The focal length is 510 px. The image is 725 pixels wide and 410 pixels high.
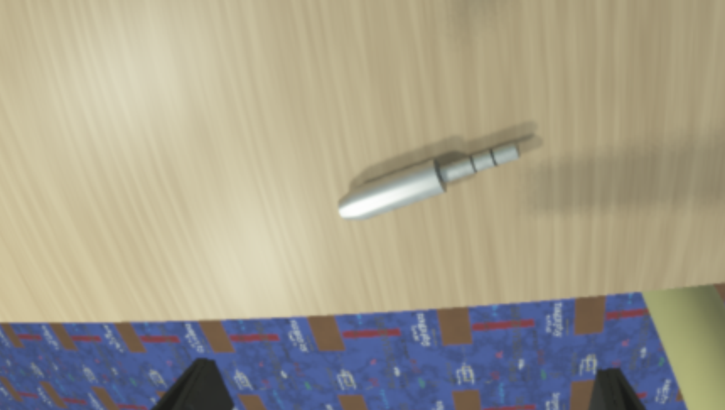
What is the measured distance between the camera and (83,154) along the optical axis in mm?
217

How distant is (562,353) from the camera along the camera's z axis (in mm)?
1158

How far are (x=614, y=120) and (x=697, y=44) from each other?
4.2cm

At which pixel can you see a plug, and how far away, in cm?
[417,183], 18.0 cm

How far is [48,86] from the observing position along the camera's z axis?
203mm

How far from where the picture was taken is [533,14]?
15.6 centimetres

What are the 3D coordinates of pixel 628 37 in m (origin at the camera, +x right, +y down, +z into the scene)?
(0.088, -0.060, 0.152)

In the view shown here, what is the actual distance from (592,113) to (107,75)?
0.194 meters

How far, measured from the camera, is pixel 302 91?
0.607ft

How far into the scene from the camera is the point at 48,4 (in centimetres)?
18.4

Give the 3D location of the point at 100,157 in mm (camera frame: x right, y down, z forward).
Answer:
(-122, -23, 216)

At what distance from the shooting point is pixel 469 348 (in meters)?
1.197

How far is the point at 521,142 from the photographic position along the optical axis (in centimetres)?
17.8
